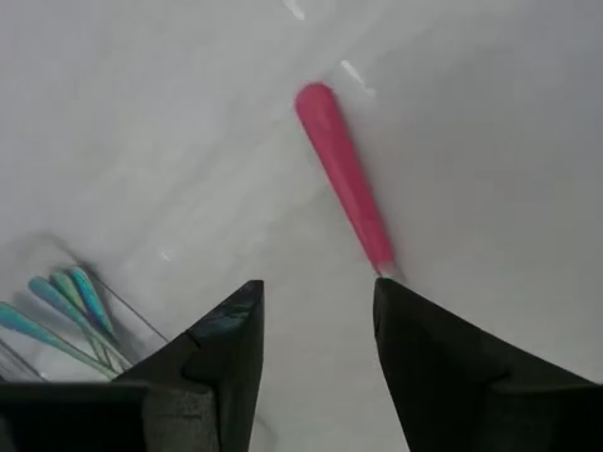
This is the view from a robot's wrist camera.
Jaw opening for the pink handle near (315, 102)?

1.5 centimetres

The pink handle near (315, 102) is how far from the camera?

18.6 centimetres

